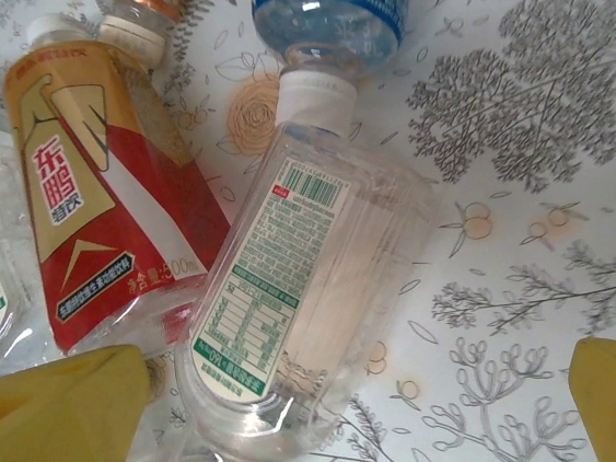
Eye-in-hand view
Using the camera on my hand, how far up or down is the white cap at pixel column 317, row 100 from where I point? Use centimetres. 4 up
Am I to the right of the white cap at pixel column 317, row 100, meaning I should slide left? Yes.
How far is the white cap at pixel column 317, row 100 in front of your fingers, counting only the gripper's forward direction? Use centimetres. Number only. 9
